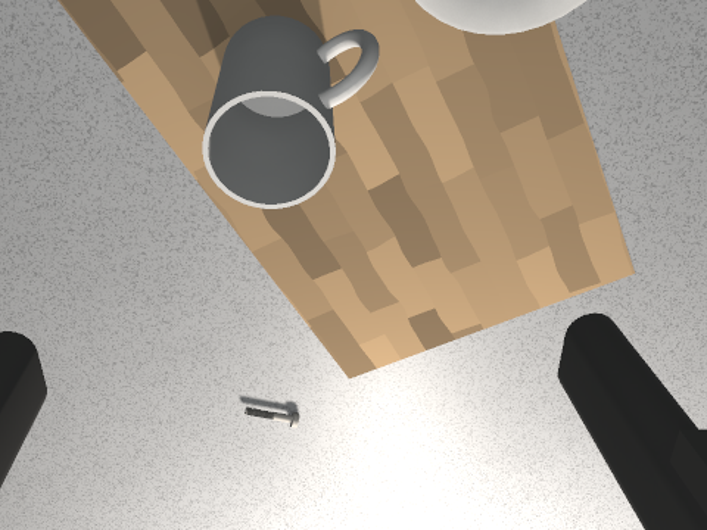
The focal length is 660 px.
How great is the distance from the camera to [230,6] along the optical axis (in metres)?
0.41

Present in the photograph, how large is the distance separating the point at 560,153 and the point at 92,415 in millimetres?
498

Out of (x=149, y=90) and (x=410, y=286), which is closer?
(x=149, y=90)

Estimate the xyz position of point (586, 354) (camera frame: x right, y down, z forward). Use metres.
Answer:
(0.040, 0.015, 0.118)

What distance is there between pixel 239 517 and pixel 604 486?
16.53 inches

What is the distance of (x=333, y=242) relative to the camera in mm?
532

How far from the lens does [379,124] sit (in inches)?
18.48

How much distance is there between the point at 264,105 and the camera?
0.45 meters

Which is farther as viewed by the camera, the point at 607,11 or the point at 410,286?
the point at 410,286

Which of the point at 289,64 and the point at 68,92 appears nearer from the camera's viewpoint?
the point at 289,64

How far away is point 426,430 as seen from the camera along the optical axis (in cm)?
69.1

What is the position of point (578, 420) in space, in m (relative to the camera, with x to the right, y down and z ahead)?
(0.227, 0.158, 0.692)

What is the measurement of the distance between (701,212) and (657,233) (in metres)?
0.03

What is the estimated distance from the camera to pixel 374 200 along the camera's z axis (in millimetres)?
510

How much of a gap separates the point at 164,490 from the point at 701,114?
2.084ft

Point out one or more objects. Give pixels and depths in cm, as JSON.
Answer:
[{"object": "bolt", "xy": [274, 415], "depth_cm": 64.9}, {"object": "mug", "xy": [277, 131], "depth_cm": 44.0}]

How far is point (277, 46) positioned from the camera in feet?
1.24

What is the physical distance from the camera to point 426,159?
1.607 ft
